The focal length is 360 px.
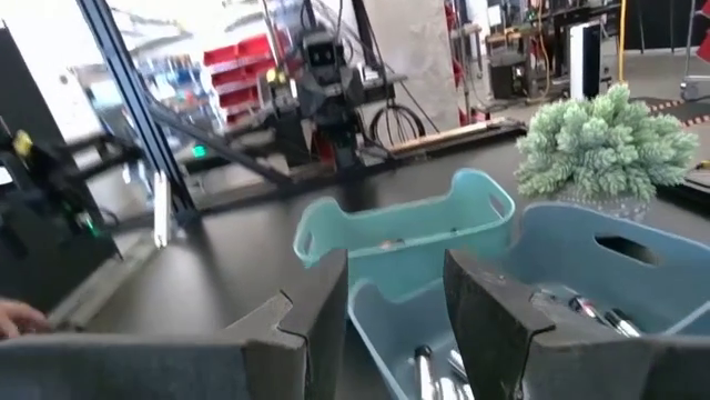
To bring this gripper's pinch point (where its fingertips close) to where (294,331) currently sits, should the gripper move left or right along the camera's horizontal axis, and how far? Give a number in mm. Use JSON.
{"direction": "left", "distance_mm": 21}

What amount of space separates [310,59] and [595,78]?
244.7 cm

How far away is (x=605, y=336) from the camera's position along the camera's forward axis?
5.6cm

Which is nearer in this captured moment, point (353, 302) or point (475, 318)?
point (475, 318)

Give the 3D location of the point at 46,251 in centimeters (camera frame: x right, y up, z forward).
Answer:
(-64.2, -10.3, 73.5)

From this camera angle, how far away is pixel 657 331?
0.828 ft

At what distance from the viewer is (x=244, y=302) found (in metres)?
0.409

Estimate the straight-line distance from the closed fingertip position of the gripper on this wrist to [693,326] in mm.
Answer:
207

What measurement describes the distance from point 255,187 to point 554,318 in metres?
0.773

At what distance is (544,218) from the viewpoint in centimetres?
31.7

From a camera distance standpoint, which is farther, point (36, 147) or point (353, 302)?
point (36, 147)

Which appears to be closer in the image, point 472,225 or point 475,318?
point 475,318

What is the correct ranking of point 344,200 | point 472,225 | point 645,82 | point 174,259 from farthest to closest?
point 645,82 → point 344,200 → point 174,259 → point 472,225

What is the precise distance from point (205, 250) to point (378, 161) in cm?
40.6

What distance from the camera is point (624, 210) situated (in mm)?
349

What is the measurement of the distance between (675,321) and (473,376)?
0.250 m

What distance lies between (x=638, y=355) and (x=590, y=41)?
110.67 inches

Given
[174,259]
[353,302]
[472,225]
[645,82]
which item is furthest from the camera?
[645,82]

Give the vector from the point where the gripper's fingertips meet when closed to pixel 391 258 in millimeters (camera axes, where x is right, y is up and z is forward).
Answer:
(19, -30, 198)

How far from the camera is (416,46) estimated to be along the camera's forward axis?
2.152 meters

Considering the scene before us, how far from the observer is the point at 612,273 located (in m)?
0.280

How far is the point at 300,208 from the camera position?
0.643 metres

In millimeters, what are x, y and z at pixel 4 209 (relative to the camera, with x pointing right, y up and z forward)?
(-687, -14, 696)

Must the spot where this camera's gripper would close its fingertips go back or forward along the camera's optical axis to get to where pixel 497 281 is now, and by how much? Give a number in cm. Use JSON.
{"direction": "back", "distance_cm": 3.0}

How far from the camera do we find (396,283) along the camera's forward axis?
1.031 feet

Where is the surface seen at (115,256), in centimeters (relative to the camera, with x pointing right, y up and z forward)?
(-42.1, -9.5, 62.3)

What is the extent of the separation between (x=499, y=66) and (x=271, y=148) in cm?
354.3
